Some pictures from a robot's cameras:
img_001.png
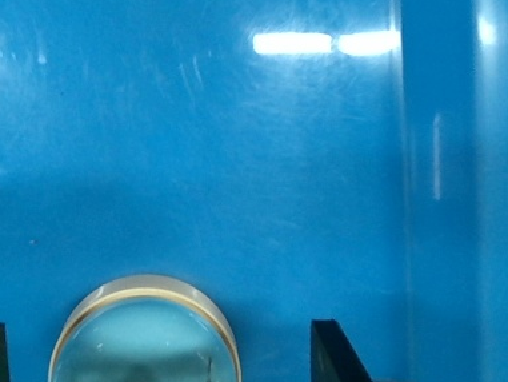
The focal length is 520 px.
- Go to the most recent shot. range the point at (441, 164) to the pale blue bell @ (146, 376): 4 in
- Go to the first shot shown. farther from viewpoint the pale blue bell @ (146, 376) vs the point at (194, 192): The point at (194, 192)
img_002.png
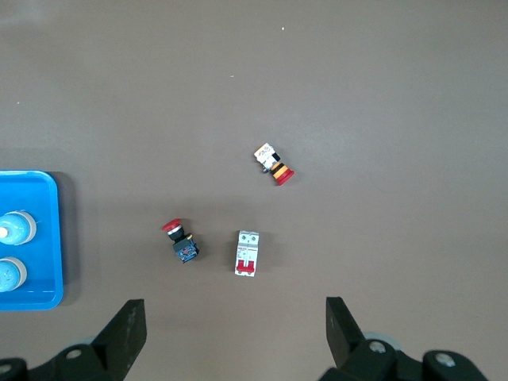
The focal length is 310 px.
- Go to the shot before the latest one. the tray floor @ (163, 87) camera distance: 7 in
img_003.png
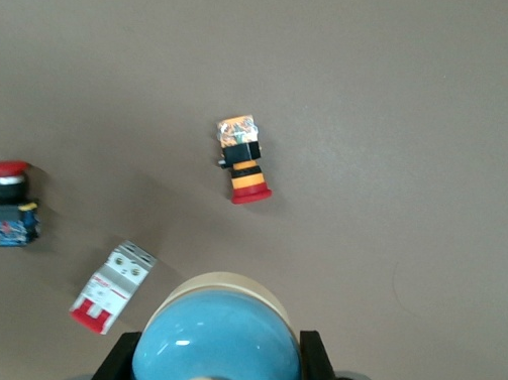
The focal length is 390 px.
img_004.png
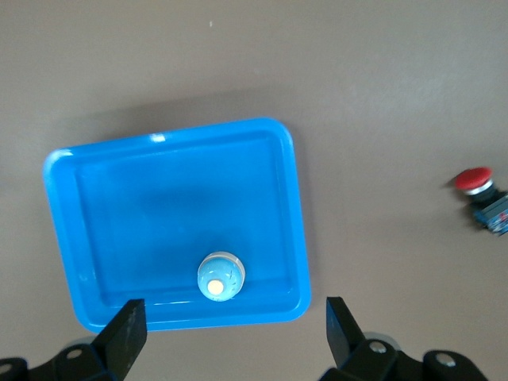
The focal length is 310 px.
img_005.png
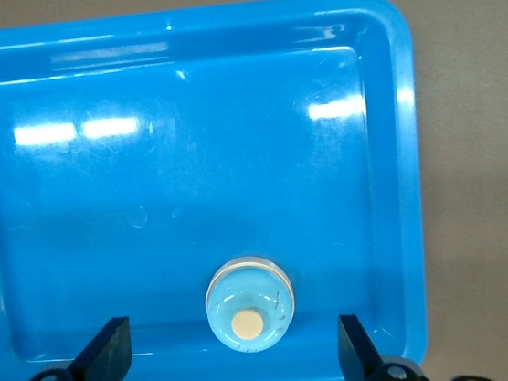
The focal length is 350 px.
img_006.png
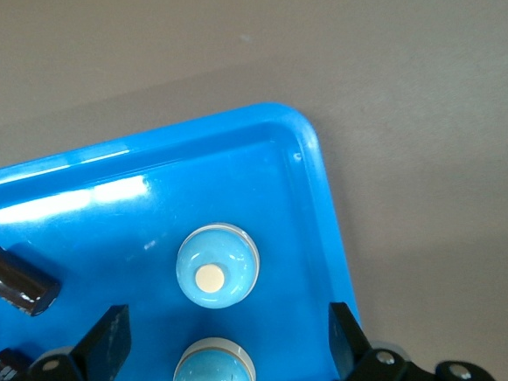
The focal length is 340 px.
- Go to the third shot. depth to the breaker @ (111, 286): 13 in
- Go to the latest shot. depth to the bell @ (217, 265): 9 in
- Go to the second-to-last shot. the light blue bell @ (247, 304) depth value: 9 in
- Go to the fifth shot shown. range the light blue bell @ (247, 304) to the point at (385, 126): 6 in
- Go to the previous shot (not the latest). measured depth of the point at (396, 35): 8 in
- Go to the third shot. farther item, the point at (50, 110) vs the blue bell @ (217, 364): The point at (50, 110)
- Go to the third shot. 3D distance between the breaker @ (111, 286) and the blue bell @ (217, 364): 9 in
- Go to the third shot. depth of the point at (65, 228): 15 in
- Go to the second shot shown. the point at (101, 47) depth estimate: 22 in
